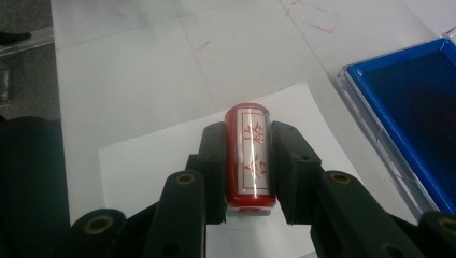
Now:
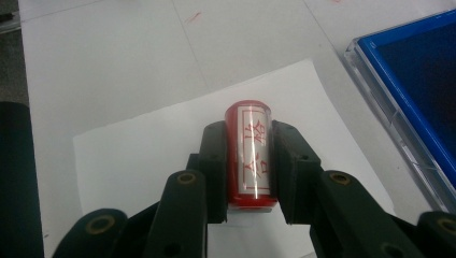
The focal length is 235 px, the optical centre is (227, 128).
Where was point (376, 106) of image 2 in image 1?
[365, 125]
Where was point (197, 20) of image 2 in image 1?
[207, 49]
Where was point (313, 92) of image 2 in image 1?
[308, 113]
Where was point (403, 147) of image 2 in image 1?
[389, 162]
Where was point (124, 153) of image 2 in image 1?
[142, 164]
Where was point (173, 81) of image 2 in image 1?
[186, 101]
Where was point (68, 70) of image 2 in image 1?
[95, 91]
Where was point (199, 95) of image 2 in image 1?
[208, 114]
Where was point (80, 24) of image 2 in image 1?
[105, 51]
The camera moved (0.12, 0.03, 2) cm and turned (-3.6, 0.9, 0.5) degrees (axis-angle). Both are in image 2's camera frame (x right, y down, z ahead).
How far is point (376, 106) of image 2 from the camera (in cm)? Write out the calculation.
Match in image 1: (365, 125)
Lens distortion: small
Corrected for the turn = (365, 125) rotated by (3.6, -0.9, -0.5) degrees = (360, 109)
Parallax in x = 360 − 376 = -16 px
Pixels from centre = 360 − 227 = 133 px
Depth = (focal length × move right − pixels from centre × move ahead) ÷ parallax = (235 × 0.12 − 133 × 2) ÷ (-16) = (28.2 − 266) ÷ (-16) = -237.8 ÷ (-16) = 14.9 cm
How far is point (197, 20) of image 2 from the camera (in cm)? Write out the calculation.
Match in image 1: (207, 49)
Lens distortion: small
Corrected for the turn = (207, 49) rotated by (3.6, -0.9, -0.5) degrees = (202, 32)
Parallax in y = 32 − 20 = 12 px
Pixels from centre = 32 − 128 = -96 px
Depth = (focal length × move down − pixels from centre × move ahead) ÷ parallax = (235 × 0.03 − (-96) × 2) ÷ 12 = (7.05 − (-192)) ÷ 12 = 199.05 ÷ 12 = 16.6 cm
